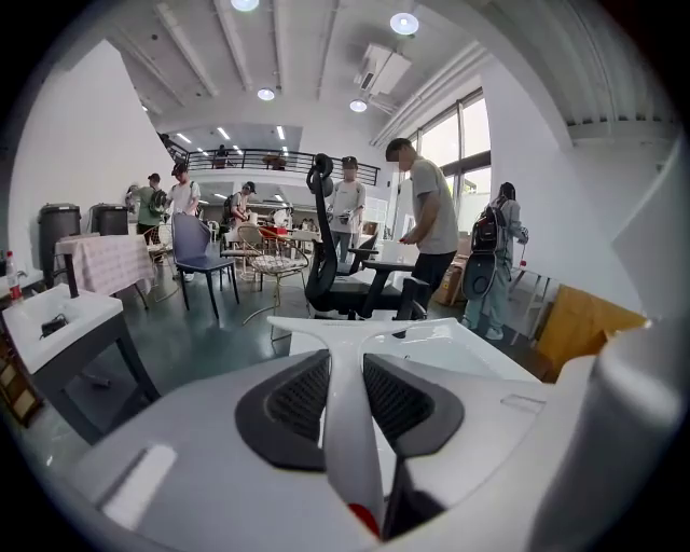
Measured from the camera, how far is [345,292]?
809mm

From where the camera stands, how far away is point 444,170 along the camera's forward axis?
10.180 ft

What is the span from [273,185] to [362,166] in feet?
11.370

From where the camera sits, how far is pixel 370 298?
74.0cm

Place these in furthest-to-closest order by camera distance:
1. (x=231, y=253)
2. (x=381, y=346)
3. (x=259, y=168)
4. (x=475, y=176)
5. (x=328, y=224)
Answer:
(x=259, y=168)
(x=475, y=176)
(x=231, y=253)
(x=328, y=224)
(x=381, y=346)

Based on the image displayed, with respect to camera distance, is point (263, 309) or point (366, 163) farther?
point (366, 163)

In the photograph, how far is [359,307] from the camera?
0.809m

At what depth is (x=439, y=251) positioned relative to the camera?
2.935ft

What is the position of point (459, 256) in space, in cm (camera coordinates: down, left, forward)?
(-27.9, -178.0, 221.1)

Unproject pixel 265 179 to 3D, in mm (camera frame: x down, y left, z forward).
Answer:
(-3300, 2749, 4884)

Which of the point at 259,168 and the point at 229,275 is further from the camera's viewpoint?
the point at 259,168

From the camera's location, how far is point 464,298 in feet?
6.946

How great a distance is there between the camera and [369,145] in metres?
5.370

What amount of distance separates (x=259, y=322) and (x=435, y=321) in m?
1.243

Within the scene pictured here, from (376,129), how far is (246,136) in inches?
195.33

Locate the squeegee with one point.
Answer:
(345,372)

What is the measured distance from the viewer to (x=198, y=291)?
1.503 m

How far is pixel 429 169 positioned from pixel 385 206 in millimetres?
4183
